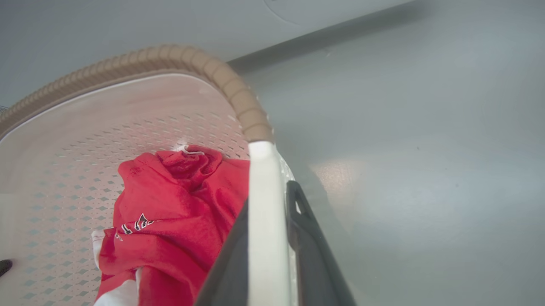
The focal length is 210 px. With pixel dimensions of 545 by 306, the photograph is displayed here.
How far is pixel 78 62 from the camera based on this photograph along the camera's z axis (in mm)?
259
